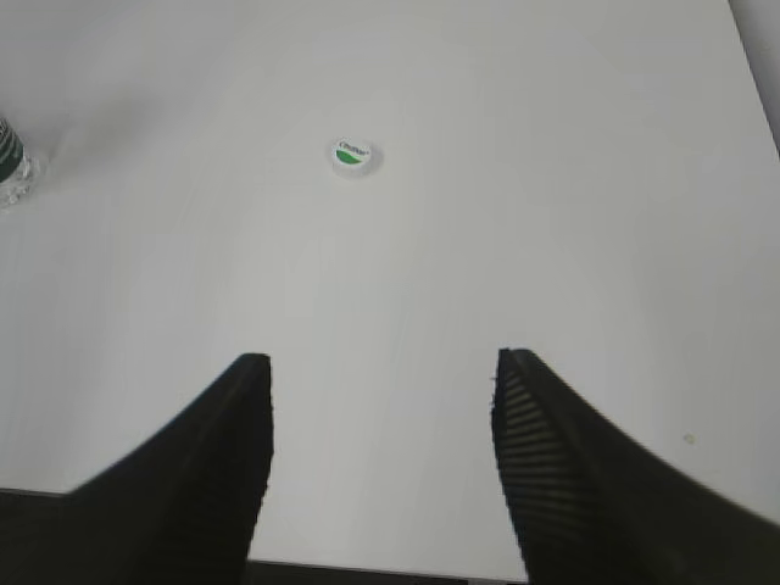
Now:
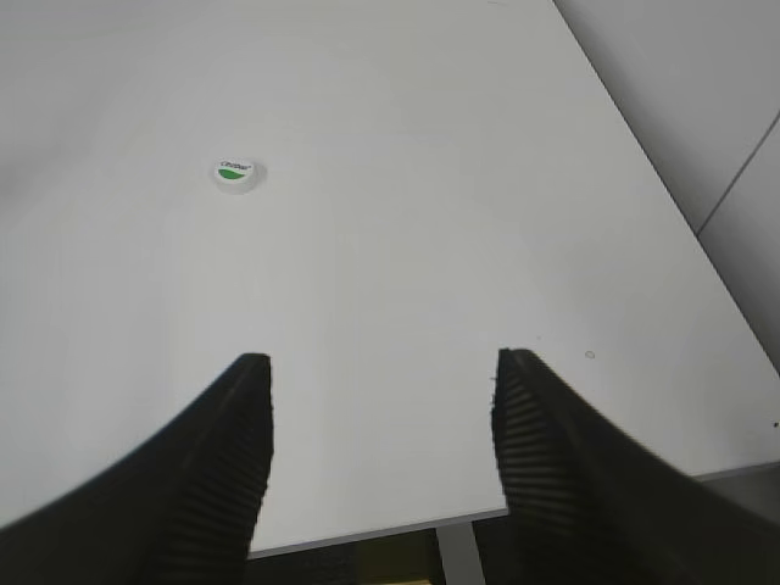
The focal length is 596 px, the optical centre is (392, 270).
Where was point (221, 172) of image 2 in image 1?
[338, 154]
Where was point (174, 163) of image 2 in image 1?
[294, 133]
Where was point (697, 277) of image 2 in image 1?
out of view
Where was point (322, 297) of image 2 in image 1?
[411, 311]
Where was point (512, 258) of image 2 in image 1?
[620, 314]
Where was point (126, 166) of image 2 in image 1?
[248, 126]
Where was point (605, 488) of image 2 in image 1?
on the gripper
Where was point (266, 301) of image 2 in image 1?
[355, 302]
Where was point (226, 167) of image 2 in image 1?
[343, 149]
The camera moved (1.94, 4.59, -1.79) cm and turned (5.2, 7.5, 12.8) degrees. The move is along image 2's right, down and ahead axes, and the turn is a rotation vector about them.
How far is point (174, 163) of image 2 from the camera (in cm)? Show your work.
In image 1: (294, 133)
Lens distortion: small
Without the rotation = (294, 133) rotated by (-5.2, -7.5, -12.8) degrees = (192, 219)
Parallax in y = 219 − 163 = 56 px
Pixels from centre = 219 − 270 = -51 px
Depth = (focal length × move down − pixels from centre × move ahead) ÷ parallax = (596 × 4.59 − (-51) × (-1.79)) ÷ 56 = (2735.64 − 91.29) ÷ 56 = 2644.35 ÷ 56 = 47.2 cm
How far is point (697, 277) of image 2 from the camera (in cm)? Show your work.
In image 1: out of view, so can't triangulate
Depth by eye ≈ 43.0 cm
